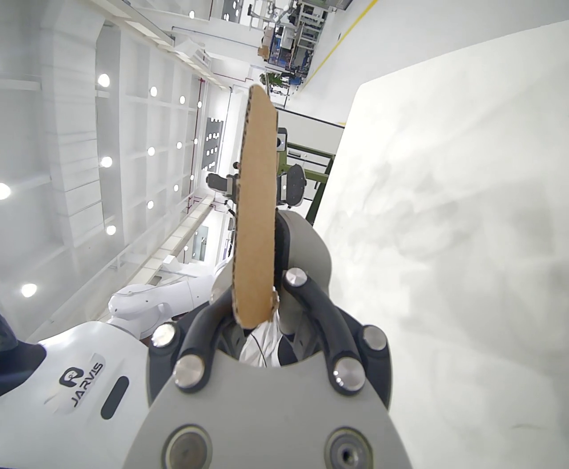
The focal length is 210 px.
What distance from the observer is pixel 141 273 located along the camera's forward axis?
5.645 meters

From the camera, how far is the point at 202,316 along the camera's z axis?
0.234 feet

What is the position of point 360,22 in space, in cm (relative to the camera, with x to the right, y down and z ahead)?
(98.6, -233.8, 229.3)

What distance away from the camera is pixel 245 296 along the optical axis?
0.076 m

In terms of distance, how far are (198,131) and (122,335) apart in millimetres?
7575

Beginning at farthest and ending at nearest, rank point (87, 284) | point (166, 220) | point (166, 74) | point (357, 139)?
point (166, 220)
point (166, 74)
point (87, 284)
point (357, 139)

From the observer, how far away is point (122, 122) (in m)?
4.466

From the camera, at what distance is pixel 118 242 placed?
5151 millimetres

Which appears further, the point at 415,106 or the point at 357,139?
the point at 357,139

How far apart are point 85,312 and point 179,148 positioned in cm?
505.3

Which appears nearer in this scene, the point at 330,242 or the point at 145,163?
the point at 330,242

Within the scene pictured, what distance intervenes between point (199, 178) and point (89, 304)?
4625mm

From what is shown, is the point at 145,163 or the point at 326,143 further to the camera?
the point at 145,163

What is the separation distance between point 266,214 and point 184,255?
7.091m

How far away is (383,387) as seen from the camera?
5.7 cm

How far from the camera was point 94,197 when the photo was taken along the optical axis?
444.0 centimetres

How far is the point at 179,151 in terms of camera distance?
688.7 cm

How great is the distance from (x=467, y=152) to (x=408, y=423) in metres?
0.328

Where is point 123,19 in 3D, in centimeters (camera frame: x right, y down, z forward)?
(-268.0, -357.7, 336.0)

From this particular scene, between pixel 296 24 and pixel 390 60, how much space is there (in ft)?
12.448

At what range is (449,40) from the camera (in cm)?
100.4

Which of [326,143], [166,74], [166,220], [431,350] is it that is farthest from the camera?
[166,220]

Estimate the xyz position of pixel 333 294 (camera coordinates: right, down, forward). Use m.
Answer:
(0.134, 0.170, 0.499)
